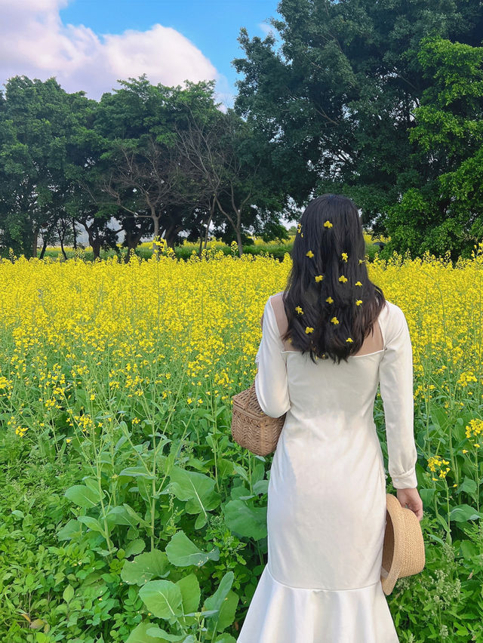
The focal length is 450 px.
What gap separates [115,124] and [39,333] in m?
26.1

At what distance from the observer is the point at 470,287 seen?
4.44 metres

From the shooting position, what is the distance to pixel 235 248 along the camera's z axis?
87.6 feet

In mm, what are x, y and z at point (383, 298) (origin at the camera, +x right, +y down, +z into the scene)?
(467, -76, 1501)

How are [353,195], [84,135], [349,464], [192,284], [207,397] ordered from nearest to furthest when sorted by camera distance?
1. [349,464]
2. [207,397]
3. [192,284]
4. [353,195]
5. [84,135]

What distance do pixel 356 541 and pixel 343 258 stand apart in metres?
0.94

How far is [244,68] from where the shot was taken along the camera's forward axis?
879 inches

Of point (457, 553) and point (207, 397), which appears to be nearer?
point (457, 553)

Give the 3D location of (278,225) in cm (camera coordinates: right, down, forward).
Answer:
(225, -579, 2736)

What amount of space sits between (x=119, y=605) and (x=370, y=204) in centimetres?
1788

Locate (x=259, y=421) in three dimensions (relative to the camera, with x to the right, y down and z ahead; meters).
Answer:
(0.06, 0.35, 1.61)

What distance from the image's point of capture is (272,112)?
811 inches

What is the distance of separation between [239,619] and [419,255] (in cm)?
1649

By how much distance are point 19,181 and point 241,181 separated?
13.7 metres

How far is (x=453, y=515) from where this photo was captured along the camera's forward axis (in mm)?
2219

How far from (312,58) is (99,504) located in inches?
802

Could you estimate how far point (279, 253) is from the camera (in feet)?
80.7

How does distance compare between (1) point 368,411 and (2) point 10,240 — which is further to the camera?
(2) point 10,240

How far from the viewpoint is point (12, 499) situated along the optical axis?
303 centimetres

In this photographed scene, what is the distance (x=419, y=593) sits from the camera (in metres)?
1.96

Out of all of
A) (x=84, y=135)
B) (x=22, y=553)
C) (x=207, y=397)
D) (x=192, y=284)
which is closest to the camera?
(x=22, y=553)

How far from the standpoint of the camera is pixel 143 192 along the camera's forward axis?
25.4 meters

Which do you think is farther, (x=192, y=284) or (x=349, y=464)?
(x=192, y=284)
